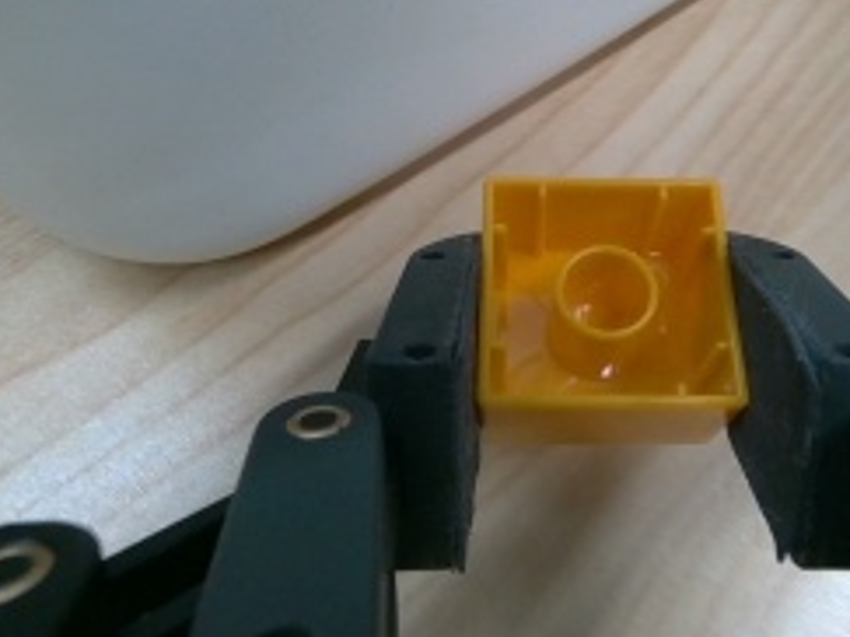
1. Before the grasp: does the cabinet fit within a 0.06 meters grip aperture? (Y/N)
There isn't a cabinet in this view.
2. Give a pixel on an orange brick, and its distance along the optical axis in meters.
(603, 362), 0.10 meters
